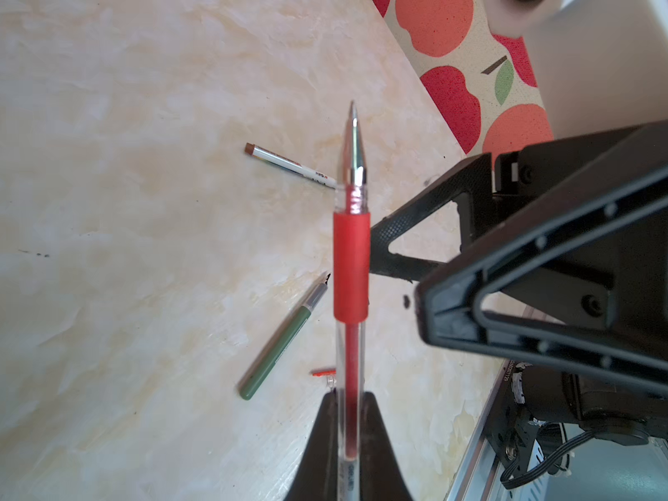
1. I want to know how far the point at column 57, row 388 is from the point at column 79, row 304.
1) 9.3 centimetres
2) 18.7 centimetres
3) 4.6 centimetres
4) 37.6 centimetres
3
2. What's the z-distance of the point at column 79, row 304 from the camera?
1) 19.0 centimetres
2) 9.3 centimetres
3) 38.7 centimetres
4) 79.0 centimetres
1
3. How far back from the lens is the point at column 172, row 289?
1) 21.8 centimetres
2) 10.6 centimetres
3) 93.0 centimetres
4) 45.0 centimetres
1
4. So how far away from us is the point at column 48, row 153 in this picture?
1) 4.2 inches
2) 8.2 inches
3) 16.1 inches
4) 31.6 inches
2
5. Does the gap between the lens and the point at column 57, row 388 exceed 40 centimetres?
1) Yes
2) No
2
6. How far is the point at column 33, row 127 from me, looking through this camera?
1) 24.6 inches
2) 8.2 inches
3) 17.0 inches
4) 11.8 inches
2
